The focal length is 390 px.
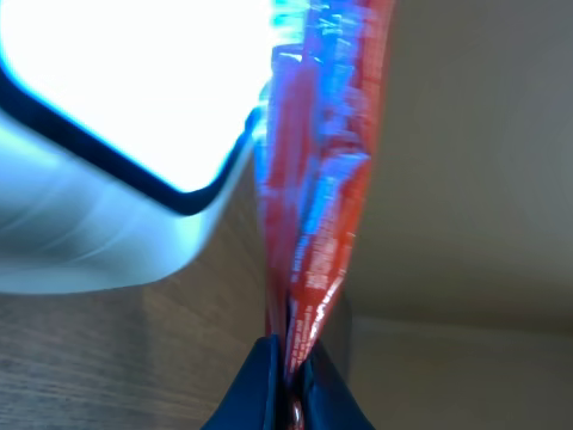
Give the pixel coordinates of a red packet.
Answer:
(319, 179)

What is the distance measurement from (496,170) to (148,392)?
0.304 m

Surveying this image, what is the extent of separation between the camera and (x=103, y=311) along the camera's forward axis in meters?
0.161

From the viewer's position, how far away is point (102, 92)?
0.230ft

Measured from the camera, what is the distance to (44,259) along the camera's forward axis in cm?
9.2

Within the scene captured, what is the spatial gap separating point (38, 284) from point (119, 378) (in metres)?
0.078

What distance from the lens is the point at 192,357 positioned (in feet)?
0.747

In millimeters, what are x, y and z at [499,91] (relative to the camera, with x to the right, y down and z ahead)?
(140, -81, 249)

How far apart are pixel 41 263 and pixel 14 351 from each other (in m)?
0.054

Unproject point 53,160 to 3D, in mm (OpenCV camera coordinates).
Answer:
(-40, -9, 67)

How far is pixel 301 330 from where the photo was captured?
0.074 m

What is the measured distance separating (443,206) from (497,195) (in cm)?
5.1

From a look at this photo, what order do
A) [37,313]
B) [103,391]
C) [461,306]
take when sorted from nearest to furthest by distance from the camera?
[37,313]
[103,391]
[461,306]

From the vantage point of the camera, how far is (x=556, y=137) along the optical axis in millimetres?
275

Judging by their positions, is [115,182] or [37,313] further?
[37,313]

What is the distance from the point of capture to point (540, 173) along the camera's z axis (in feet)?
1.028

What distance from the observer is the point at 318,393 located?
65 mm

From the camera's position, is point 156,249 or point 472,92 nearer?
point 156,249
